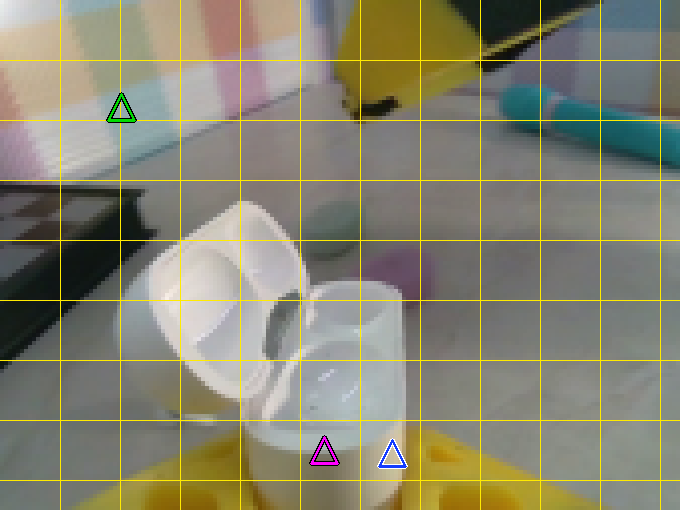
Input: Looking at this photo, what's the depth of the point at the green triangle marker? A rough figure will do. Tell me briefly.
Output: That's 65 centimeters.
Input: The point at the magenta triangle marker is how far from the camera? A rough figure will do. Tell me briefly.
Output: Close to 6 centimeters.
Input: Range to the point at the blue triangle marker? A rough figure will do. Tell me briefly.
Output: It's 7 centimeters away.
